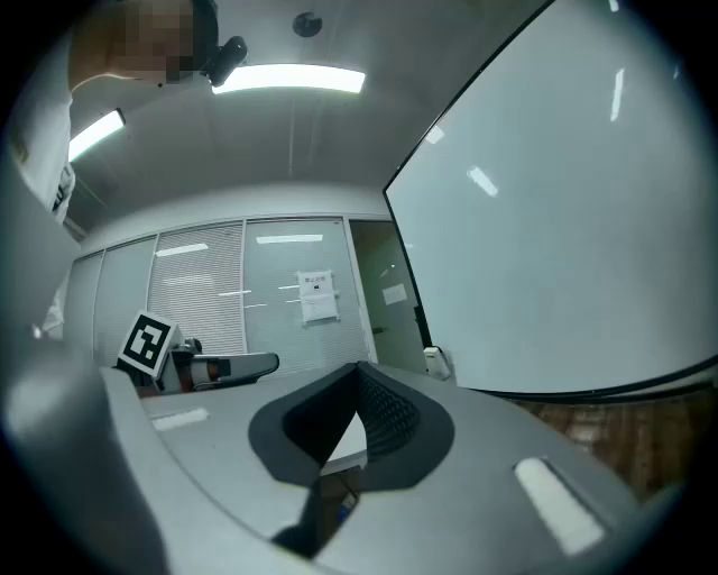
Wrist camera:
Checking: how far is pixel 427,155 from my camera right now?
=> 0.49 m
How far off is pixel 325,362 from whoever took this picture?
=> 1.40 m
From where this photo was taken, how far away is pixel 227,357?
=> 0.16 m
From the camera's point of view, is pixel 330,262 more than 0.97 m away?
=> yes
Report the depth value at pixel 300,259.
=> 1.57 m
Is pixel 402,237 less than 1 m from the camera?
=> yes
